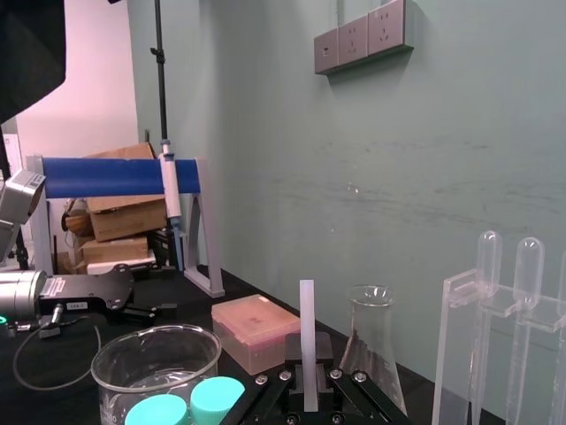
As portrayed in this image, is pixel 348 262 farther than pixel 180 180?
Yes

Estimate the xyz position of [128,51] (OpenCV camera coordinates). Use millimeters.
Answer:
(-1122, -1182, 2454)

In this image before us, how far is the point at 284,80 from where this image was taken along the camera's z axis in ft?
3.421

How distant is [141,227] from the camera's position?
183.9cm

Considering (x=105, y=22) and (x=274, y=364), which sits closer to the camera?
(x=274, y=364)

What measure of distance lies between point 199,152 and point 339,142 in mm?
923

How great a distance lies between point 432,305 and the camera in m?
0.714

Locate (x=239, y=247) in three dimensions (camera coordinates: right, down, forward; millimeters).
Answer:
(-189, 117, 1392)

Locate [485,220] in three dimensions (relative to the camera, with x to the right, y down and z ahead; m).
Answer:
(0.351, 0.005, 0.612)

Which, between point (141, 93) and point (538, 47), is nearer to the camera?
point (538, 47)

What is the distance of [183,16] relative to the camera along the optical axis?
161.4 centimetres

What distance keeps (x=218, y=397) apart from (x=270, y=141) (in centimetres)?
99.0

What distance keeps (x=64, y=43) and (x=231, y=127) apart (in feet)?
1.978

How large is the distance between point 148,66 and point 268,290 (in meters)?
1.773

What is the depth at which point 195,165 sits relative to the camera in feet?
2.294

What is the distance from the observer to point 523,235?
1.849 feet

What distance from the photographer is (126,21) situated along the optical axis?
2422 mm

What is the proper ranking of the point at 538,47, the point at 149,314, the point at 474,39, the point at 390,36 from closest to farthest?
the point at 149,314, the point at 538,47, the point at 474,39, the point at 390,36

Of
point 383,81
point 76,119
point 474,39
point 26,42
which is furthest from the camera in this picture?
point 76,119

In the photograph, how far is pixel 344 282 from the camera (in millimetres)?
920

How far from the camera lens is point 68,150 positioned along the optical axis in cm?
234.2

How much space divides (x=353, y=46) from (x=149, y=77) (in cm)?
186.9

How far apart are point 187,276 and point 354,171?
466mm
